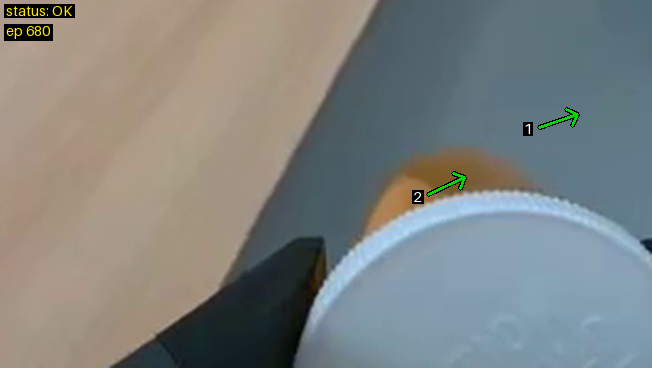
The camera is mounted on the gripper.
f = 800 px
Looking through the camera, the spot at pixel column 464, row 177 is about 13 centimeters away.
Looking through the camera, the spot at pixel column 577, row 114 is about 41 centimeters away.
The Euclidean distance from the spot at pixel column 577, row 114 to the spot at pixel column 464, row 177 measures 31 centimeters.
